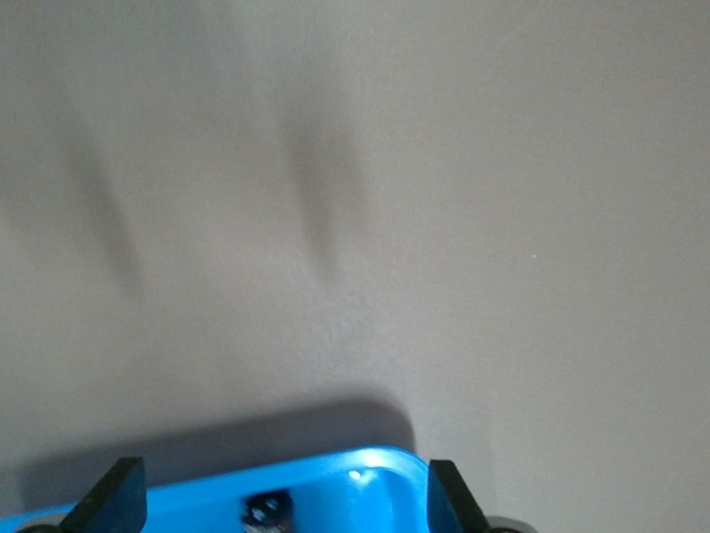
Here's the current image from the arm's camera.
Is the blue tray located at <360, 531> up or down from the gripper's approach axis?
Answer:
down
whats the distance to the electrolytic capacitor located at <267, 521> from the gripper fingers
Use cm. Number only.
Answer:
10.4
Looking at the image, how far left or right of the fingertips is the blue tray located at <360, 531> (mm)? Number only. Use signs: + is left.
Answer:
-37
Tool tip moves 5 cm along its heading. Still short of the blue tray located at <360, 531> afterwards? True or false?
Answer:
True.
